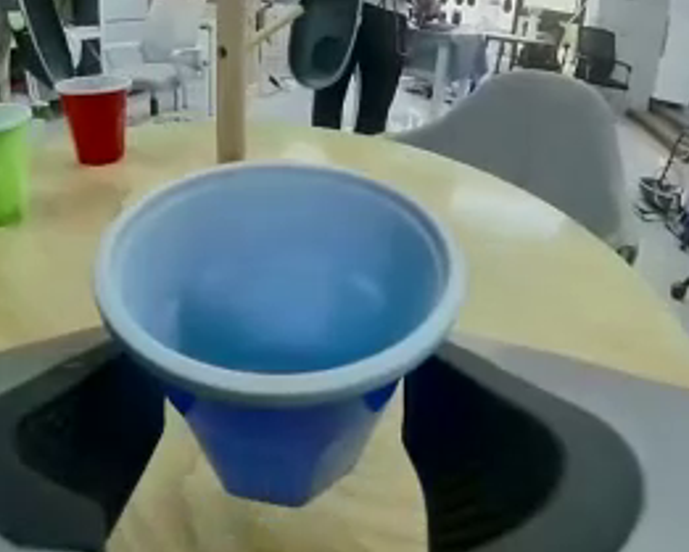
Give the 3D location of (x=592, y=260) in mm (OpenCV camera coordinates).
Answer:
(190, -2, 298)

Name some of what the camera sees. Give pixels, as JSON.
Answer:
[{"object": "blue cup", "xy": [281, 310]}]

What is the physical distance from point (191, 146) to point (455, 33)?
177.9 centimetres

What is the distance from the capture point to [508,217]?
1.116ft

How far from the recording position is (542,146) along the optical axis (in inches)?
27.87

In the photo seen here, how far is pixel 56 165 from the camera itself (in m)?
0.322

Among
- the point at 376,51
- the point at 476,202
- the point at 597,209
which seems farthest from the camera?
the point at 376,51

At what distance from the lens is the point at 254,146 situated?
42.2 centimetres

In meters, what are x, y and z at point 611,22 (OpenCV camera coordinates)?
(3.419, -2.763, 3.841)

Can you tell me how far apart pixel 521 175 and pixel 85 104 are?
747 mm

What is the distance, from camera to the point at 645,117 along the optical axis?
4.037m

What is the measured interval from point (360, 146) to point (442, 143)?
41.3cm

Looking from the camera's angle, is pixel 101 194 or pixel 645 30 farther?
pixel 645 30

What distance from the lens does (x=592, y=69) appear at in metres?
3.805

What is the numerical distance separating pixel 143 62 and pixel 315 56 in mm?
1484

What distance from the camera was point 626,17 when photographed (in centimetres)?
373.4

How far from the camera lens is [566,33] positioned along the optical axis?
13.742 ft

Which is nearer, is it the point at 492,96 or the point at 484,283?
the point at 484,283
